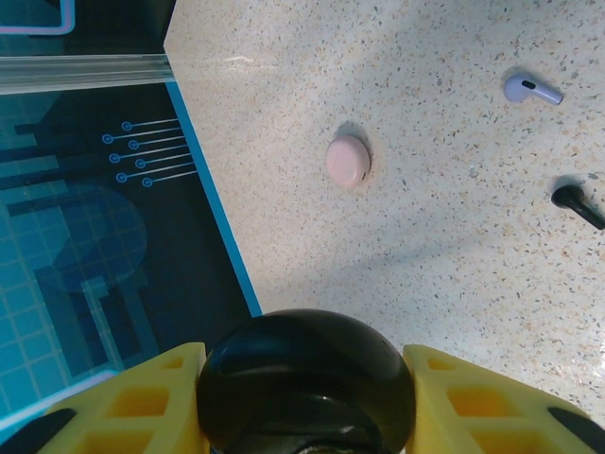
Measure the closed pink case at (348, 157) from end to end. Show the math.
True size ≈ 4.7 cm
Endpoints: (348, 135), (348, 186)
Size in the image = 186 − 135 = 51 px
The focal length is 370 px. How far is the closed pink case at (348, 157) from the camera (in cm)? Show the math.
Distance = focal length × true size ÷ size in the image = 370 × 4.7 ÷ 51 = 34.1 cm
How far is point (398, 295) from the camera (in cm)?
36.7
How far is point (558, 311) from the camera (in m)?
0.249
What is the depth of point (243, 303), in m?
0.718
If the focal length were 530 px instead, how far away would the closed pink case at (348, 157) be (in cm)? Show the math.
Distance = focal length × true size ÷ size in the image = 530 × 4.7 ÷ 51 = 48.8 cm
